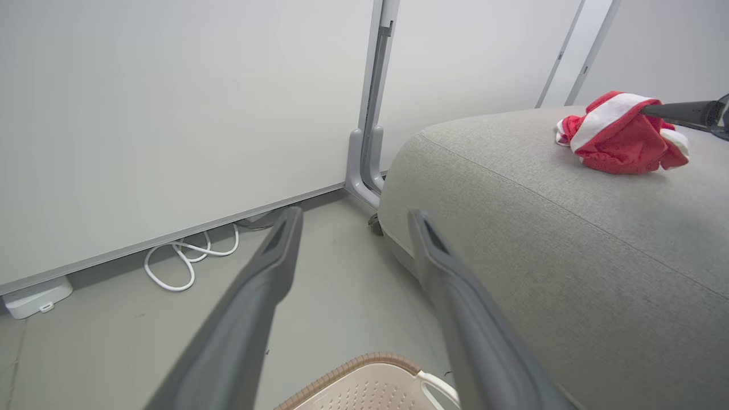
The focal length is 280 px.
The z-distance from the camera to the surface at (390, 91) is 765 millimetres.
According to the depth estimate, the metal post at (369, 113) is 771 millimetres from the camera.
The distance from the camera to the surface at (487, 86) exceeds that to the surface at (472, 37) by 190 millimetres.
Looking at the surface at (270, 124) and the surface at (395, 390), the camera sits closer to the surface at (395, 390).
